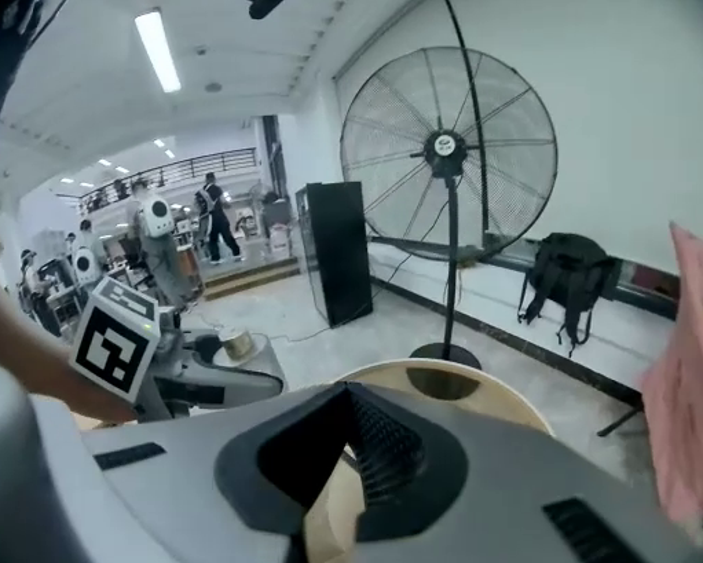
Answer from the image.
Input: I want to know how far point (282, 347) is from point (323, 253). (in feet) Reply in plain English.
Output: I get 2.5 feet.
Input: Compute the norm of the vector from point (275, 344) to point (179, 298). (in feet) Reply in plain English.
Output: I'd say 5.7 feet.
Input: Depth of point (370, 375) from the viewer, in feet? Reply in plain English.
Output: It's roughly 1.9 feet from the lens.
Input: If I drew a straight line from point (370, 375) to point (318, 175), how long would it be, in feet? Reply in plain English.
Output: Close to 9.8 feet.
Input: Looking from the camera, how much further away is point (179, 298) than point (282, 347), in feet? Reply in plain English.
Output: By about 2.3 feet.
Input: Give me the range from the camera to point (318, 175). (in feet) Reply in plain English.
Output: That's 9.4 feet.
